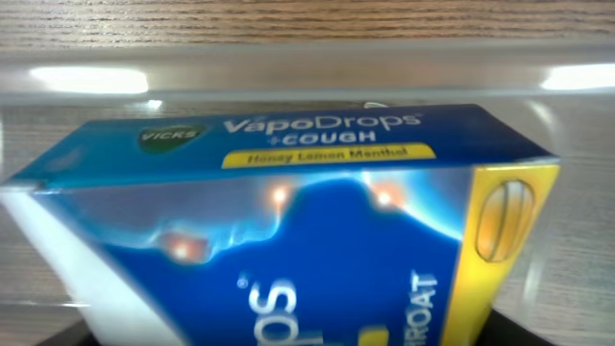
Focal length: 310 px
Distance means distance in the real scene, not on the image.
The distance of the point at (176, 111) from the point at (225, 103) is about 23 mm.
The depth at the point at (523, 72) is 126 mm.
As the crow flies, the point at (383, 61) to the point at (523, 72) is 57 mm.
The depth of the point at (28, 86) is 138 mm.
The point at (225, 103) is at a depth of 136 mm.
